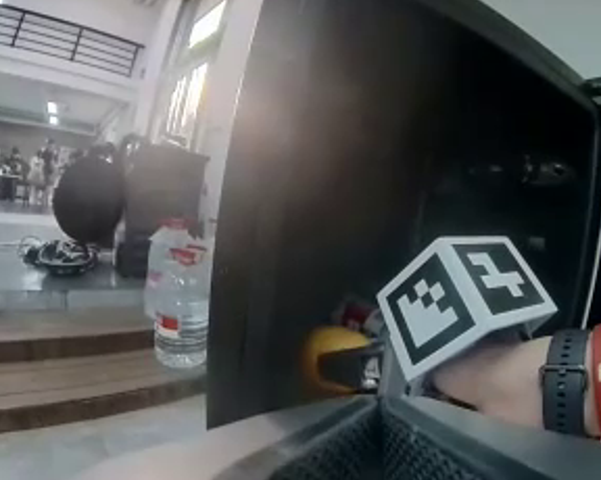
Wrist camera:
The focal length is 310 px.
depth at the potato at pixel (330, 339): 1.1 ft
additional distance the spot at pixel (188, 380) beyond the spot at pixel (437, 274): 4.0 ft
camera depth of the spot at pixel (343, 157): 1.7 ft
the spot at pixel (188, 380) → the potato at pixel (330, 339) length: 4.3 ft
